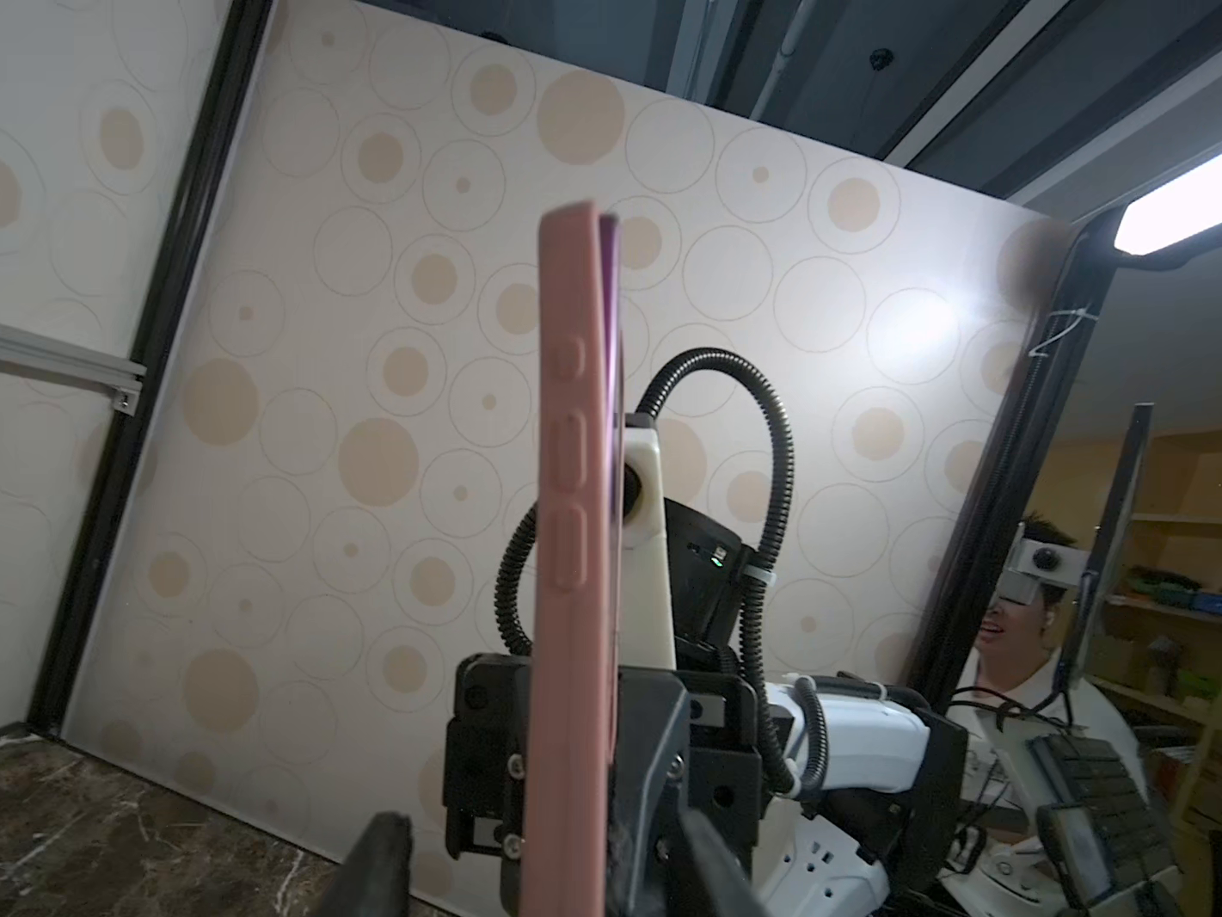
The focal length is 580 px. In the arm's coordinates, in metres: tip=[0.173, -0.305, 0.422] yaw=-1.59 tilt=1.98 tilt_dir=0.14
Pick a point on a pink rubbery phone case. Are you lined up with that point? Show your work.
Pink rubbery phone case: at (579, 470)
Where the gripper would land if it went straight down: below the picture
Error right in the picture ≈ -0.013 m
Error up in the picture ≈ -0.012 m (measured parallel to the ground, though from here the point appears above the landing spot)
Picture right, in the arm's axes = (cos(yaw), sin(yaw)) = (cos(-1.59), sin(-1.59)) = (-0.019, -1.000)
Picture up, in the arm's axes = (-sin(yaw), cos(yaw)) = (1.000, -0.019)
Move = error right × picture right + error up × picture up = -0.013 × (-0.019, -1.000) + (-0.012) × (1.000, -0.019) = (-0.012, 0.013) m
Goal = tip + move = (0.173, -0.305) + (-0.012, 0.013) = (0.161, -0.292) m
Distance to move = √((-0.012)² + 0.013²) = 0.018 m
Lined up (within 0.02 m)? 0.018 < 0.02, so yes
